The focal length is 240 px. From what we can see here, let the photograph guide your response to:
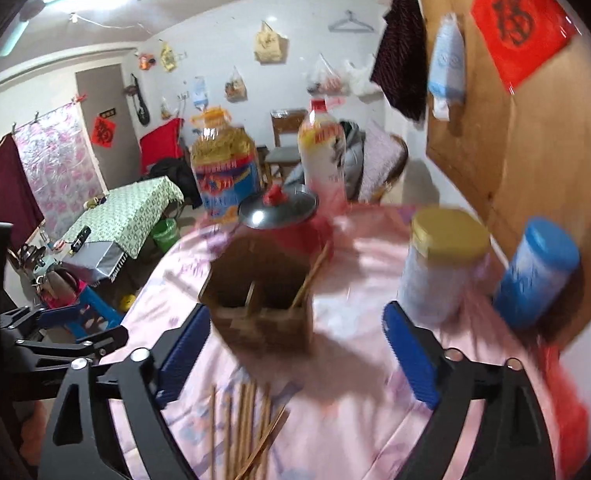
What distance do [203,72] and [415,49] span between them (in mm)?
2214

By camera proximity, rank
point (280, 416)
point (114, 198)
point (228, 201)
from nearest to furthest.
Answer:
point (280, 416) < point (228, 201) < point (114, 198)

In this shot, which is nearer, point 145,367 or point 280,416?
point 145,367

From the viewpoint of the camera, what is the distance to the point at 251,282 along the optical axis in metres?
0.325

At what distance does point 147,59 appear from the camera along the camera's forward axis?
182.0 centimetres

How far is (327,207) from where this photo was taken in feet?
1.789

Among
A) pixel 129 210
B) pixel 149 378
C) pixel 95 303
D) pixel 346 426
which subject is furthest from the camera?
pixel 129 210

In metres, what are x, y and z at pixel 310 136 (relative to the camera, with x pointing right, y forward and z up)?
(0.030, 0.459, 0.212)

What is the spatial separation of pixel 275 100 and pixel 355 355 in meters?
2.449

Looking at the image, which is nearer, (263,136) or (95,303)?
(95,303)

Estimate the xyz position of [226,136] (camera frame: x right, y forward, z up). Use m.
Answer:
(-0.157, 0.495, 0.235)

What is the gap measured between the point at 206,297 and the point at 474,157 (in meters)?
0.823

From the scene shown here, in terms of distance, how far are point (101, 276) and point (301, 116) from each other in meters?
2.233

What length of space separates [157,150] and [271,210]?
258.5cm

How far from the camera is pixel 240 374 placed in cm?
33.0

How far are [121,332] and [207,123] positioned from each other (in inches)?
19.16

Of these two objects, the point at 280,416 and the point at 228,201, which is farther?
the point at 228,201

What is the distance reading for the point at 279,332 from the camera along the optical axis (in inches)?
11.99

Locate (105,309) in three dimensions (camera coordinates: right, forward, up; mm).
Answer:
(-1175, 1091, -426)

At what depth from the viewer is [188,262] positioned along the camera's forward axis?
566 millimetres

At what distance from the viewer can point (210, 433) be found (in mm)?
248

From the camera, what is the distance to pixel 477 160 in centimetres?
56.8

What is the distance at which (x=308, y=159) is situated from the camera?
1.616 ft
